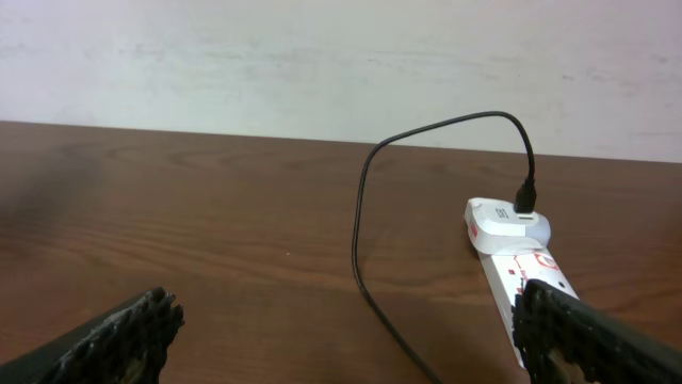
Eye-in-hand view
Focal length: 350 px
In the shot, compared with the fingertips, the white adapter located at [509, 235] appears higher.
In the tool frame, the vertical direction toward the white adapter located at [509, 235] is down.
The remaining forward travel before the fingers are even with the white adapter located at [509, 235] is 210 millimeters.
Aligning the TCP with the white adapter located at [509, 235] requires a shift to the right.
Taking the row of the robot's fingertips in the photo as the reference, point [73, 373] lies below it.
